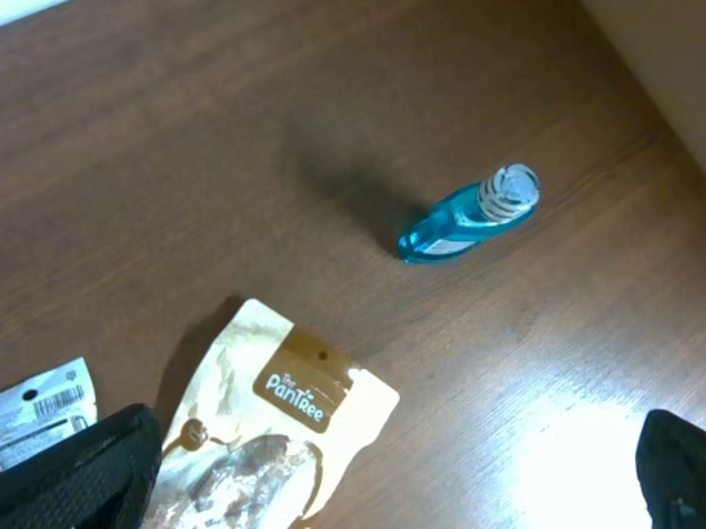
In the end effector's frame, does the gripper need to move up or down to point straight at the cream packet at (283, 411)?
It's down in the gripper's frame.

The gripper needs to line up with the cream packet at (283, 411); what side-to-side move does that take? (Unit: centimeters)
Should be 8.9 centimeters to the left.

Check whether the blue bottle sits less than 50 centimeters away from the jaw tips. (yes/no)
yes

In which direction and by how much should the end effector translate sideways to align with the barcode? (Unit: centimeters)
That's 25.9 centimeters to the left.

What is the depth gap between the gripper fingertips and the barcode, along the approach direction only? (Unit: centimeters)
Something like 21.7 centimeters.

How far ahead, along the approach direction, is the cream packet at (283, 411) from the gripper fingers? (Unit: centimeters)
Around 22.8 centimeters to go.

